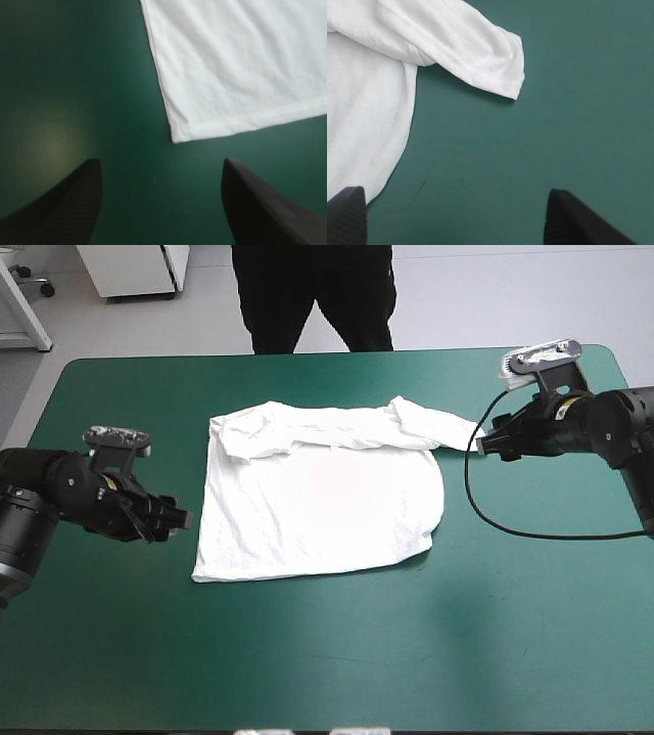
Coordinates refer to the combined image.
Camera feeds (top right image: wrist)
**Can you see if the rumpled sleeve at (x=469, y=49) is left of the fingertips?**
no

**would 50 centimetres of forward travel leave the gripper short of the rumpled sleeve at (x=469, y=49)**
no

